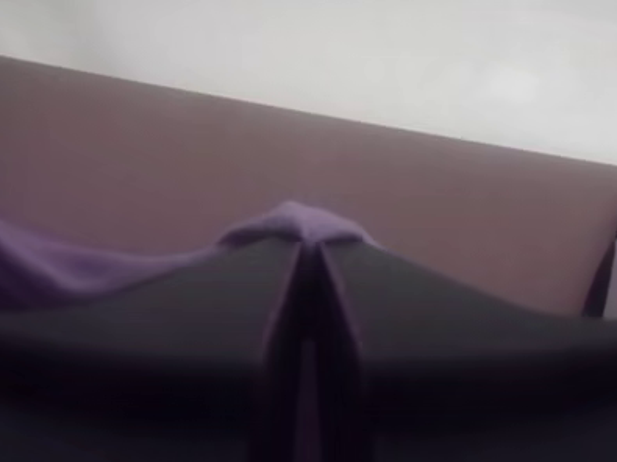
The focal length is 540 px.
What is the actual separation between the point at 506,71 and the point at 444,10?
0.249 feet

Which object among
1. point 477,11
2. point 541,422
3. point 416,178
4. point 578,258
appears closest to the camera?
point 541,422

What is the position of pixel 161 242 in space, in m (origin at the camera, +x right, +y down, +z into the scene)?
(-0.098, 0.010, 0.355)

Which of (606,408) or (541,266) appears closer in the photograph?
(606,408)

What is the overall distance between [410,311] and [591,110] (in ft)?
1.410

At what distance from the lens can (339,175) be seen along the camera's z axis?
13.54 inches

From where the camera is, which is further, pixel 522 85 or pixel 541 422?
pixel 522 85

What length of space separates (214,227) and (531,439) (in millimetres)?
320

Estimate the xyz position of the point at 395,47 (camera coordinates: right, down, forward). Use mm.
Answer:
(77, -159, 446)

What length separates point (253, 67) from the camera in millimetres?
560

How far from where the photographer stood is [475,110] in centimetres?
46.9

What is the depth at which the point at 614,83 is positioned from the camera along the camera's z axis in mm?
372

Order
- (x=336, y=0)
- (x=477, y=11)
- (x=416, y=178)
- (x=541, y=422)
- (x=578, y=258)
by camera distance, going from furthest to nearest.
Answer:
1. (x=336, y=0)
2. (x=477, y=11)
3. (x=416, y=178)
4. (x=578, y=258)
5. (x=541, y=422)

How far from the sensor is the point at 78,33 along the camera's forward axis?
66.9cm

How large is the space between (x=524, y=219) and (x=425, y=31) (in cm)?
20.5

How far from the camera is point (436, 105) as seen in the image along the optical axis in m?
0.487

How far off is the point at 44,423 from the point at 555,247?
0.941 ft

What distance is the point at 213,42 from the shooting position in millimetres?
554

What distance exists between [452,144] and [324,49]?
0.209 m

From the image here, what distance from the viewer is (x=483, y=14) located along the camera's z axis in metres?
0.378

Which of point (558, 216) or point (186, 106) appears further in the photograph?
point (186, 106)

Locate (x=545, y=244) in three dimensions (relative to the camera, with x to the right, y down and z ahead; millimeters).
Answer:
(132, 13, 282)

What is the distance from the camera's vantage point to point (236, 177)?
0.366 metres
